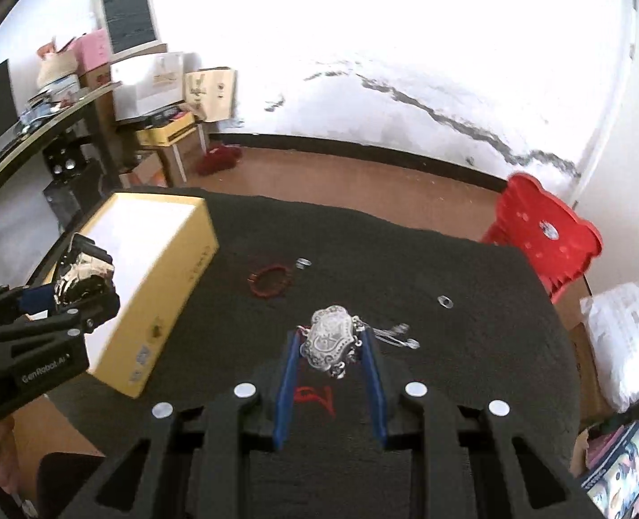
depth at the silver pendant at <330, 343> (metres) ... 0.12
measured distance pixel <476, 249> to the silver pendant at <330, 343> (metres) ... 0.49
depth at pixel <416, 412> (metres) ... 0.07
distance from pixel <354, 231> to pixel <416, 412> (metres) ... 0.46
